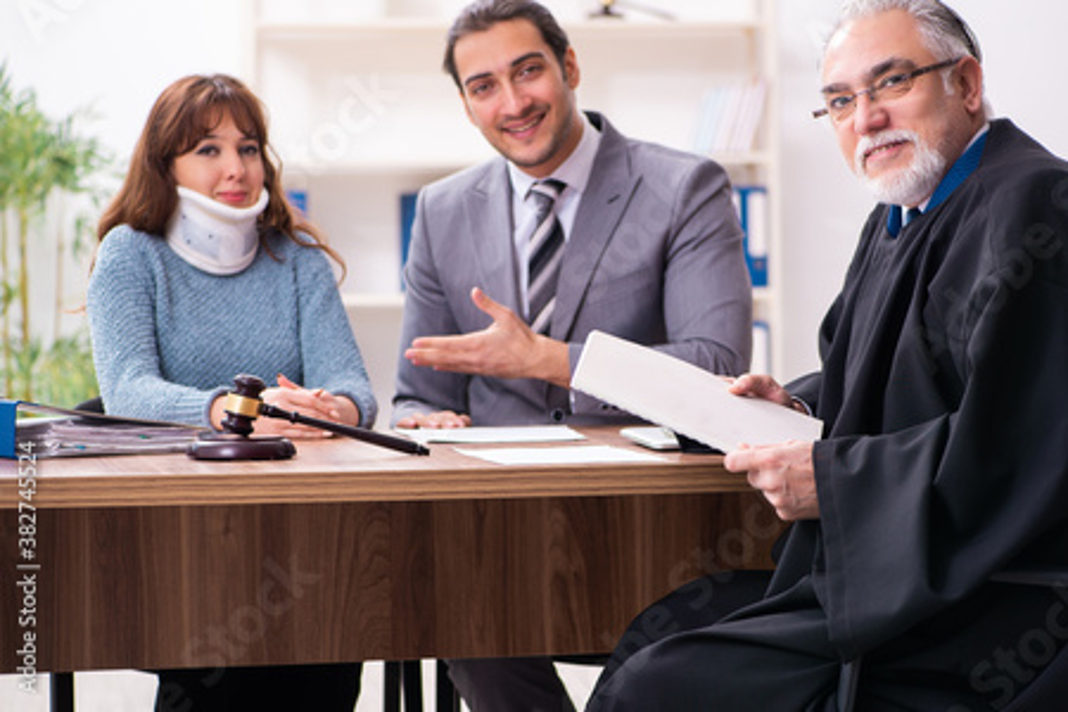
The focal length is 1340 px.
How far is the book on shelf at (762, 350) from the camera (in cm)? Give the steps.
Edges: (762, 320), (762, 373)
Actual size ≈ 19.2 cm
Size in pixels = 373 - 320 = 53 px
Depth = focal length × actual size / size in pixels = 1340 × 19.2 / 53 = 485.4 cm
